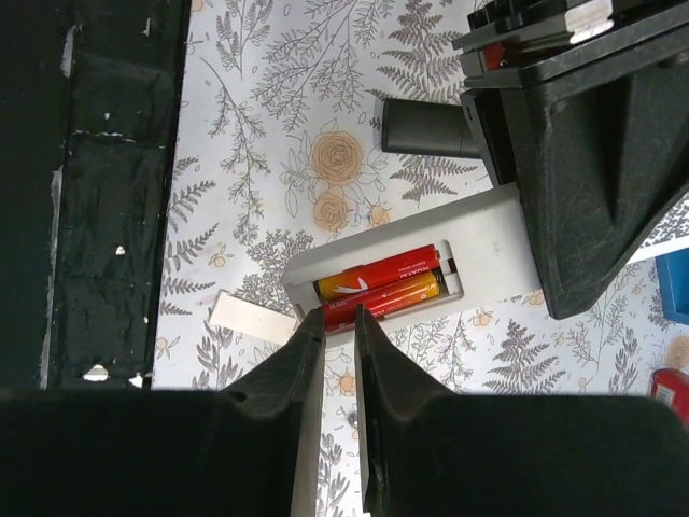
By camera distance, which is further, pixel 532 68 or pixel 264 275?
pixel 264 275

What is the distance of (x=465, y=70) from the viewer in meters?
0.142

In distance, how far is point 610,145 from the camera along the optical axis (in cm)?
11.4

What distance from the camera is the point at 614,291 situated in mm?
412

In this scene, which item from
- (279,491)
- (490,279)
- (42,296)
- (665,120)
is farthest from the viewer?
(42,296)

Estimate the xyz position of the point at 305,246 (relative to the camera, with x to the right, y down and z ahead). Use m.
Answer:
(-0.030, -0.013, 0.324)

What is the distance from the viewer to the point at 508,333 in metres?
0.386

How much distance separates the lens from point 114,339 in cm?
30.1

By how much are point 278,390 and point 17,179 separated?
0.931 feet

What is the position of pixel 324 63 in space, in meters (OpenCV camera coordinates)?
(-0.015, -0.145, 0.306)

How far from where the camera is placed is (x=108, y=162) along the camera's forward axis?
0.925ft

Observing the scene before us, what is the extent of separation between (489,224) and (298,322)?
0.221 meters

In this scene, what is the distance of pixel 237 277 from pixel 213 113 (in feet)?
0.383

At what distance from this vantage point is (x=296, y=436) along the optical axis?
0.203 feet

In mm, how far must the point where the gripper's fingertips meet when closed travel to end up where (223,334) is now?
195

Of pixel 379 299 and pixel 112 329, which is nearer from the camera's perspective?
pixel 379 299

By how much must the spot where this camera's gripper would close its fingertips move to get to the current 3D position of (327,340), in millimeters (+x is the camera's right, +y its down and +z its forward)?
(-5, 8, 1)

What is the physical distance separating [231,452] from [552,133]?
112mm

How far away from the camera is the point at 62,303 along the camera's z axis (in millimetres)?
288

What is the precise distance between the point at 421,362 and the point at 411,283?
24.0cm

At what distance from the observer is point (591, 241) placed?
12.9 centimetres

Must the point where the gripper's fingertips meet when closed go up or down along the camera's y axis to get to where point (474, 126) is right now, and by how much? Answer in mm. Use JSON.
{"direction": "up", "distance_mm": 69}

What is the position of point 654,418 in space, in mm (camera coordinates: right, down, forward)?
(24, 12, 33)

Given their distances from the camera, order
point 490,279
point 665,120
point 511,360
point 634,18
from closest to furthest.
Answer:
point 634,18, point 665,120, point 490,279, point 511,360

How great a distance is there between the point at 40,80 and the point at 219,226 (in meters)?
0.140

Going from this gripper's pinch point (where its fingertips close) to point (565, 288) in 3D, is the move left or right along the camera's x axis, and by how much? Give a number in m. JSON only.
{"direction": "right", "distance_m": 0.073}

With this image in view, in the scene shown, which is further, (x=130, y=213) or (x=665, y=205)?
(x=130, y=213)
